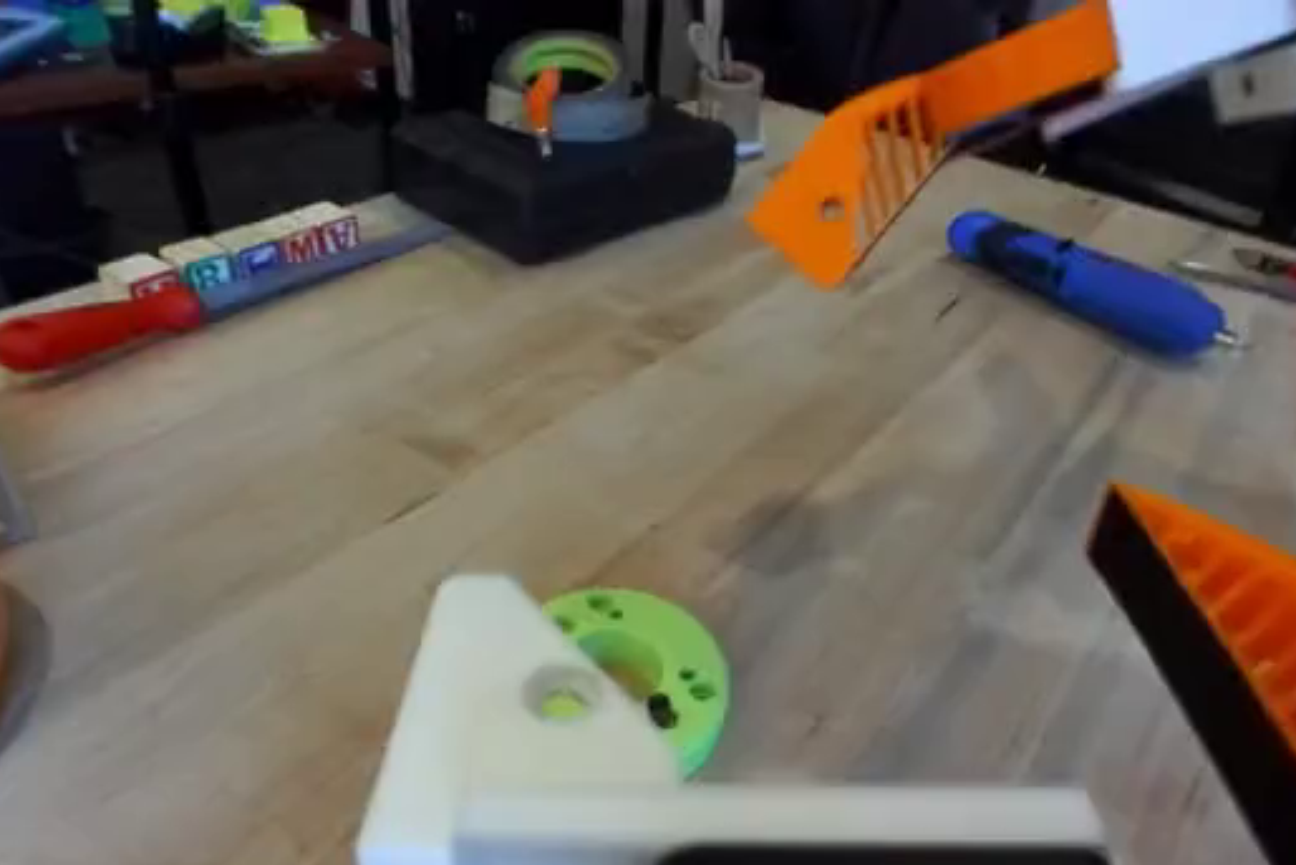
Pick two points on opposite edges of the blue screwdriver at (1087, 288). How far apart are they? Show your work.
Real span ≈ 4.7 cm
Edges: (1077, 319), (1100, 252)
Span in pixels = sqrt((1100 - 1077)^2 + (319 - 252)^2) = 71 px
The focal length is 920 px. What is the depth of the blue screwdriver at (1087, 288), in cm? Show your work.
Depth = focal length * real span / span in pixels = 920 * 4.7 / 71 = 60.9 cm
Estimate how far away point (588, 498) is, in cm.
44.9
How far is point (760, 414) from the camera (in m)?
0.523
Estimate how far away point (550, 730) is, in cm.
10.7
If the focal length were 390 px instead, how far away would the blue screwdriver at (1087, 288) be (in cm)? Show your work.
Depth = focal length * real span / span in pixels = 390 * 4.7 / 71 = 25.8 cm
